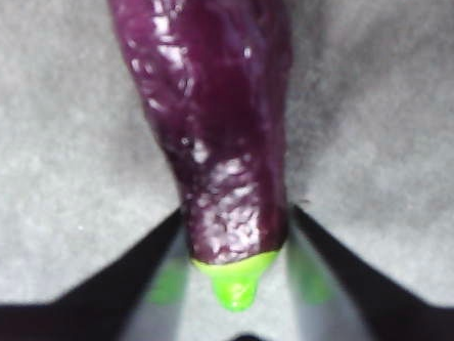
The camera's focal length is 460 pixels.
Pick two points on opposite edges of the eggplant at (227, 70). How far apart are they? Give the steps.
Real size ~ 3.5 cm
Opposite edges: (143, 100), (290, 49)
Size in the image = sqrt((290 - 143)**2 + (100 - 49)**2) = 156 px
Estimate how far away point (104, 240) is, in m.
0.145
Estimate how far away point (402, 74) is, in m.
0.119
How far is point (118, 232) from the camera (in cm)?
14.4
